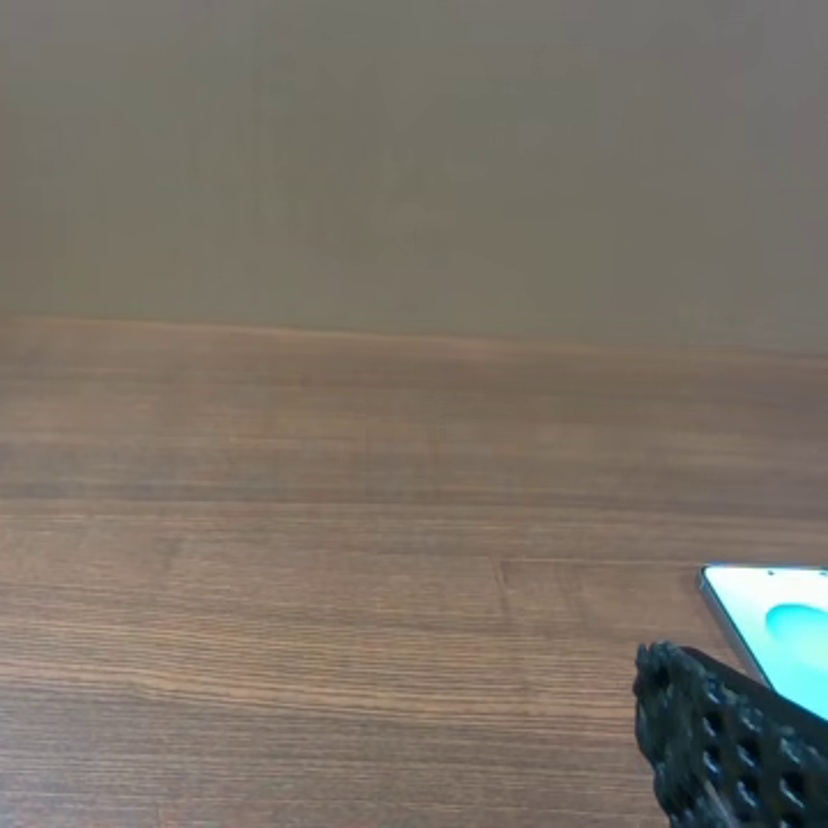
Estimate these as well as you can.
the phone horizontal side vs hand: right
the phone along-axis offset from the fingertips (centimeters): 19.2
